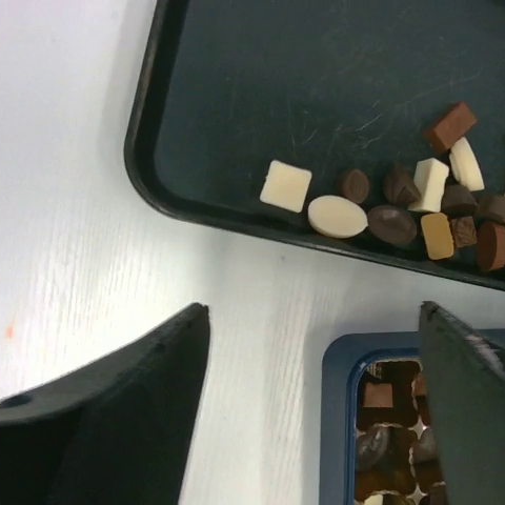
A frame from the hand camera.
Operator: Would a move to the left bring the gripper in line with the chocolate at pixel [452, 125]? Return a boolean.
Robot: False
Operator: Fingertips to the black tray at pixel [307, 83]: how far?
Robot: approx 0.206 meters
Operator: Would the gripper still be short of the chocolate at pixel [452, 125] after advancing 0.1 meters in the direction it points? Return a boolean.
Robot: True
